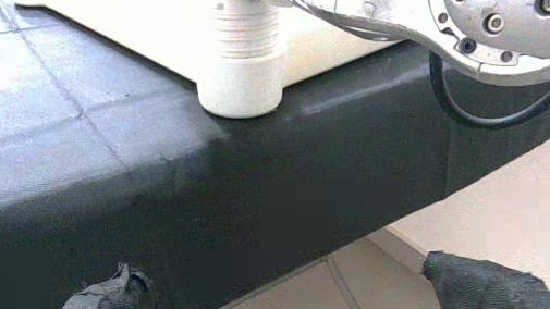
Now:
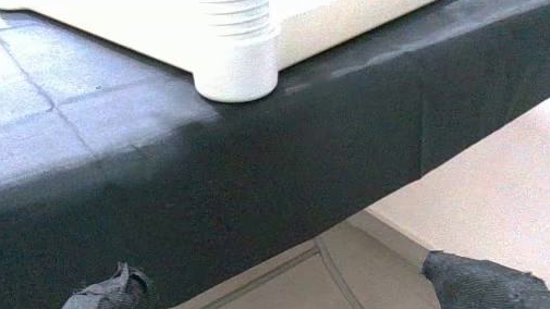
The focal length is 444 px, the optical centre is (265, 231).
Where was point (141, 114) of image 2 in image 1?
[166, 126]
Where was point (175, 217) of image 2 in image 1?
[200, 230]
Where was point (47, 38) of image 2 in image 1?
[73, 41]
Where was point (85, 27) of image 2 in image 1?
[111, 31]
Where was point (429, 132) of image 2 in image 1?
[452, 151]
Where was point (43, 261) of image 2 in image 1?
[68, 271]
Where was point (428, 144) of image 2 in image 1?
[450, 163]
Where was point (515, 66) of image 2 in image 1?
[540, 89]
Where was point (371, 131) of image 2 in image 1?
[396, 149]
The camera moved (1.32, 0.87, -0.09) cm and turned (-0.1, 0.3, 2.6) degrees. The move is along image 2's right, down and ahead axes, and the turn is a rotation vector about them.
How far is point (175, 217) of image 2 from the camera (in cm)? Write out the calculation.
Match in image 1: (200, 230)
Lens distortion: small
With the camera's turn undone = (200, 230) rotated by (0.1, -0.3, -2.6) degrees = (198, 232)
Parallax in x = 198 - 175 = 23 px
Pixels from centre = 198 - 265 = -67 px
Depth = (focal length * move right - pixels from centre * move ahead) / parallax = (444 * 1.32 - (-67) * (-0.09)) / 23 = (586.08 - 6.03) / 23 = 580.05 / 23 = 25.2 cm
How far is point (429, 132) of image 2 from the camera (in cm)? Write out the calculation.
Match in image 1: (452, 151)
Lens distortion: small
With the camera's turn undone = (452, 151) rotated by (0.1, -0.3, -2.6) degrees = (446, 142)
Parallax in x = 446 - 429 = 17 px
Pixels from centre = 446 - 265 = 181 px
Depth = (focal length * move right - pixels from centre * move ahead) / parallax = (444 * 1.32 - 181 * (-0.09)) / 17 = (586.08 - (-16.29)) / 17 = 602.37 / 17 = 35.4 cm
